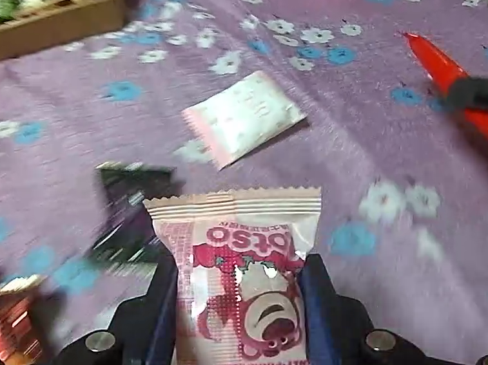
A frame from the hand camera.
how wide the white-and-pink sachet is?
roughly 62 mm

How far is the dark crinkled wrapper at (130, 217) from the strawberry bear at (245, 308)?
roughly 121 mm

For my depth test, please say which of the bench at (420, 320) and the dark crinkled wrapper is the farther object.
the dark crinkled wrapper

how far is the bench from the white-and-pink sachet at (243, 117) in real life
roughly 155 mm

